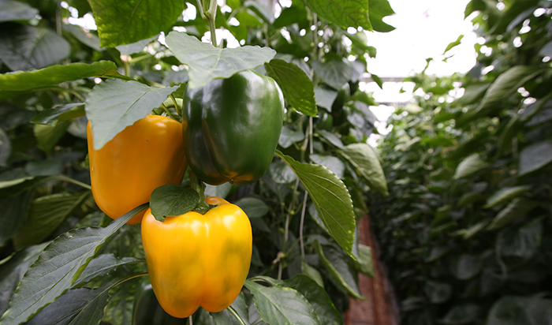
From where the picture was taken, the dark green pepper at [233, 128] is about 10.9 inches away.
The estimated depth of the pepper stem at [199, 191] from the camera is 12.4 inches.
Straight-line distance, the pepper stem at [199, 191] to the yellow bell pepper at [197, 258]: 2.6 inches.
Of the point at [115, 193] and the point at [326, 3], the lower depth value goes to the point at [115, 193].
